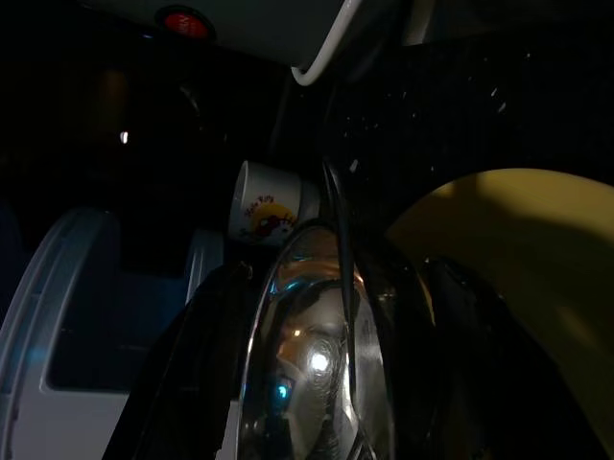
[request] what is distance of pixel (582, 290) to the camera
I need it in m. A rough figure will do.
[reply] about 0.12 meters
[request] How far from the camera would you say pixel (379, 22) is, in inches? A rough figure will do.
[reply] about 13 inches
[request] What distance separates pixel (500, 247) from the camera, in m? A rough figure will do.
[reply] about 0.15 meters
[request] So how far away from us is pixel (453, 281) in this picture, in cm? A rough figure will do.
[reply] about 9 centimeters
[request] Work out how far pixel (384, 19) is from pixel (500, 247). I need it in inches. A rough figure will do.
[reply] about 10 inches
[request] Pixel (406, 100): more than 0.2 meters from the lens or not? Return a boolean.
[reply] true
